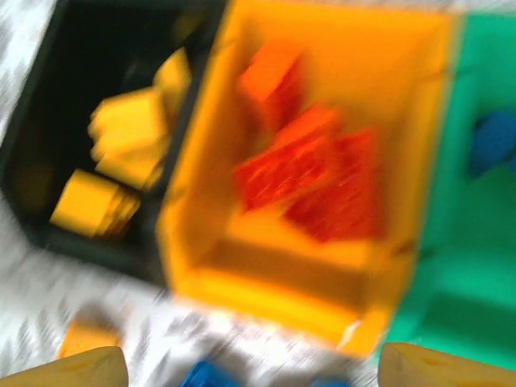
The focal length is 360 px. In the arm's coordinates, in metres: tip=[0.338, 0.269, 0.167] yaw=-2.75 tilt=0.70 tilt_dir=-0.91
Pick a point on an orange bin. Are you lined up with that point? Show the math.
Orange bin: at (273, 289)
Where the gripper would land if lowered straight down: (296, 332)
Gap right in the image: about -0.011 m
Gap up in the image: about 0.023 m
Image right, in the arm's axes = (cos(yaw), sin(yaw)) = (cos(-2.75), sin(-2.75)) = (-0.924, -0.382)
Image up, in the arm's axes = (-sin(yaw), cos(yaw)) = (0.382, -0.924)
Move = gap right * image right + gap up * image up = -0.011 * (-0.924, -0.382) + 0.023 * (0.382, -0.924) = (0.019, -0.017) m
Target = tip + move = (0.338, 0.269) + (0.019, -0.017) = (0.357, 0.252) m
Length of the move = sqrt(0.019^2 + (-0.017)^2) = 0.025 m
Lined up (within 0.02 m)? 0.025 >= 0.02, so no
